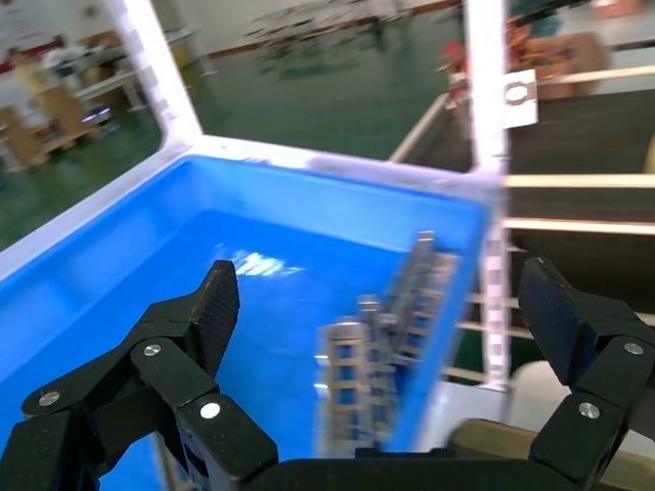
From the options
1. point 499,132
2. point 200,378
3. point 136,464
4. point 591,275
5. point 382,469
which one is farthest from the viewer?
point 591,275

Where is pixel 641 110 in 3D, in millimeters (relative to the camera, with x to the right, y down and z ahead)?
(925, -398, 1256)

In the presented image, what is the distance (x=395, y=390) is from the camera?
0.324m

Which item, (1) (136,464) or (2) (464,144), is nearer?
(1) (136,464)

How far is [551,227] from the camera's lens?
0.997 metres

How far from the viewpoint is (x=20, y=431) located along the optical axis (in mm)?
85

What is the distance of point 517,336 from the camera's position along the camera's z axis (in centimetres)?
130.7

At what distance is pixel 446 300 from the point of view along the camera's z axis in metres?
0.341

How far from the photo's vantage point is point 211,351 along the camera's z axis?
0.129 meters

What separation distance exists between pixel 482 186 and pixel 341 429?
0.361 m

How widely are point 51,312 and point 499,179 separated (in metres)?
0.504

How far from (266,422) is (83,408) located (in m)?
0.265

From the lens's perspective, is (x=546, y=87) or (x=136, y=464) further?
(x=546, y=87)

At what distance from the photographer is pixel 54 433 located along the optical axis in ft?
0.277

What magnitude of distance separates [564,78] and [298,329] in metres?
1.513

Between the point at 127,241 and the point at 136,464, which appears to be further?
the point at 127,241

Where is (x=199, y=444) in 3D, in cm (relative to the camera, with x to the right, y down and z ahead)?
(-2.3, 3.6, 8.1)

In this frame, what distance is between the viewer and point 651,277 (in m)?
1.222

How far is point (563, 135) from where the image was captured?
1.237m

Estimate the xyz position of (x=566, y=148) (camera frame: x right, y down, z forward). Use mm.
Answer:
(648, -263, 1170)

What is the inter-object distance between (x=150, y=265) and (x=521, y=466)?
0.507 meters

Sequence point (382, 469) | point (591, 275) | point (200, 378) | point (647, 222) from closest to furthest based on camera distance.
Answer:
point (382, 469), point (200, 378), point (647, 222), point (591, 275)

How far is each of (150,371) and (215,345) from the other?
0.035 metres
